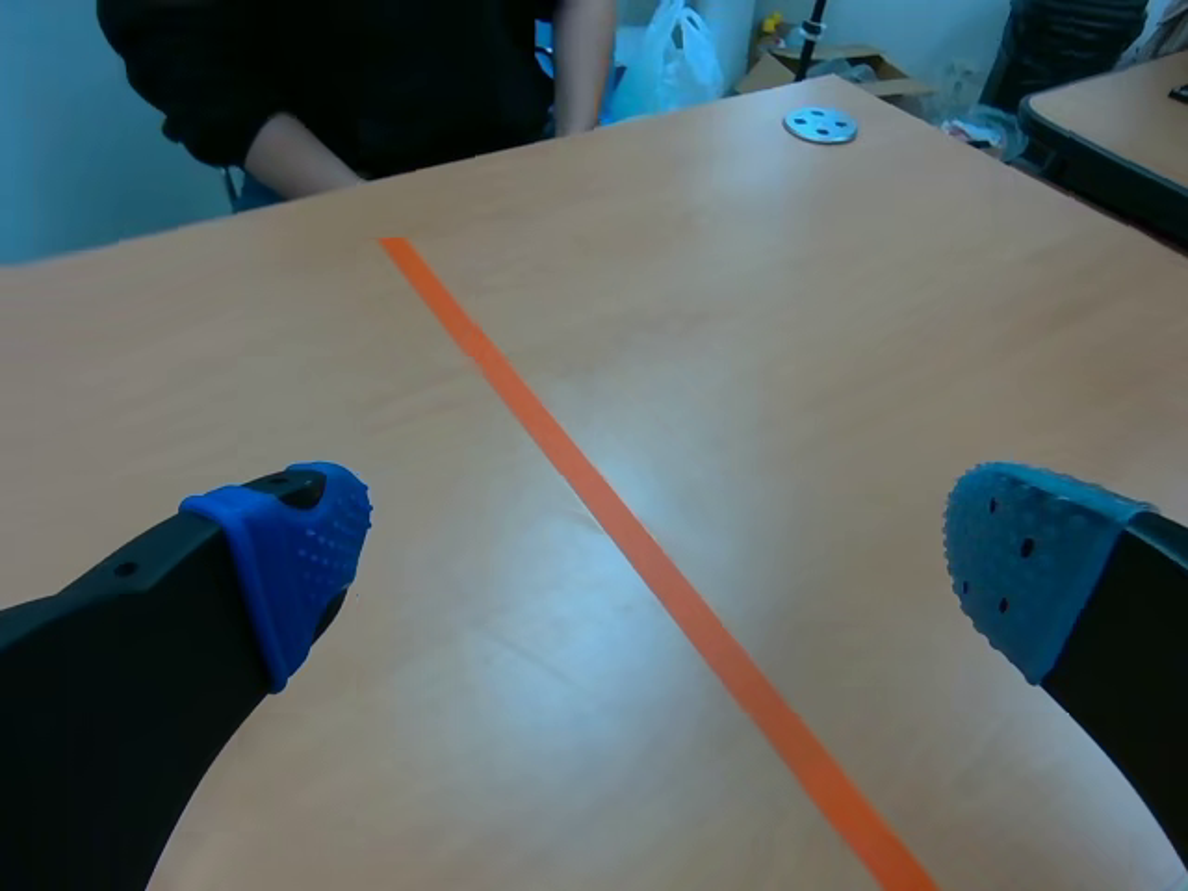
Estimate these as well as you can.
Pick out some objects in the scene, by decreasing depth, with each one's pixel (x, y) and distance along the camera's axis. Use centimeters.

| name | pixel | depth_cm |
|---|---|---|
| cardboard box | [774, 67] | 223.4 |
| white plastic bag | [676, 65] | 195.9 |
| round metal disc | [813, 125] | 75.9 |
| orange tape strip | [869, 838] | 30.5 |

